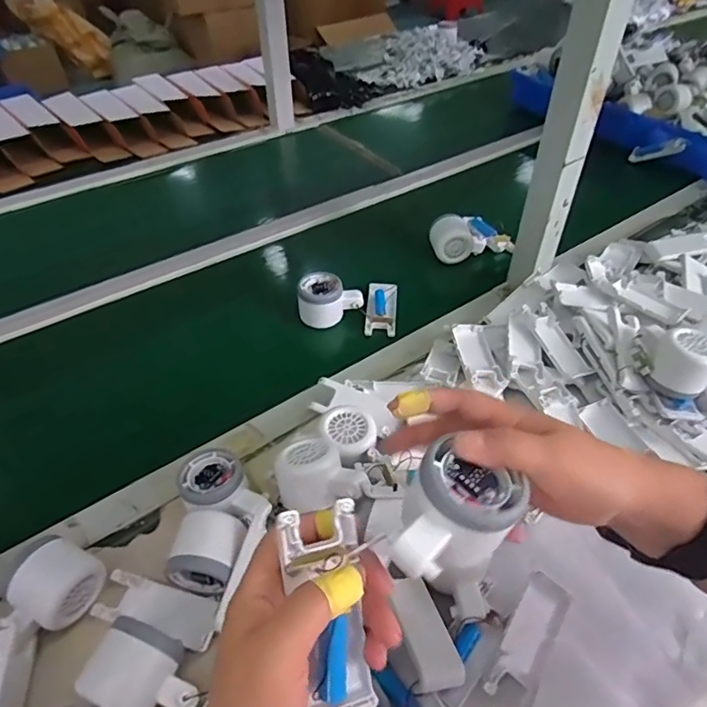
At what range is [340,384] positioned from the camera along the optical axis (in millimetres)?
567

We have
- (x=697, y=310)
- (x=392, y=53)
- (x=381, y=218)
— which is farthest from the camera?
(x=392, y=53)

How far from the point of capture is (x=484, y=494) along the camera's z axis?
0.896ft

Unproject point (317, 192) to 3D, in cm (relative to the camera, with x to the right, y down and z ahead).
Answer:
(-7.7, -34.0, 111.7)

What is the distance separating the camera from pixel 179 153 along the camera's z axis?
3.366ft

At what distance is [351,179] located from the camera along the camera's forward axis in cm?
108.2

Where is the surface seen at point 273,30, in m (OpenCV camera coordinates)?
(-0.143, -0.578, 0.956)

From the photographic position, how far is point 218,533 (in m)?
0.428

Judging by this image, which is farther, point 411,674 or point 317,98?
point 317,98

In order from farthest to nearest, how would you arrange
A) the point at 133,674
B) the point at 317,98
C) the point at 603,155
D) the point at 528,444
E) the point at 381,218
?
the point at 317,98 > the point at 603,155 > the point at 381,218 > the point at 133,674 > the point at 528,444

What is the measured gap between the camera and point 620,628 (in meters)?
0.415

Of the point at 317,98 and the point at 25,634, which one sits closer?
the point at 25,634

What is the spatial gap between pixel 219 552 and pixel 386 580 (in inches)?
7.73

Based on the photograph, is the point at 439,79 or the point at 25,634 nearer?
the point at 25,634

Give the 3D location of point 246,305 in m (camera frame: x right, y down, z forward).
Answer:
(-0.141, -0.063, 0.693)

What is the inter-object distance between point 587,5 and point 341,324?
421 millimetres

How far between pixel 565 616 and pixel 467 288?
51.9cm

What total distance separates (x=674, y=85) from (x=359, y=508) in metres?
1.026

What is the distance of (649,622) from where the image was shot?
419 mm

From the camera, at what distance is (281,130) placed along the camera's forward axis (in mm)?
1086

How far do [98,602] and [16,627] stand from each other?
0.199 feet

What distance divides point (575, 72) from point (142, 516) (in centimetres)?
61.0

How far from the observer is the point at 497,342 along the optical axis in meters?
0.608
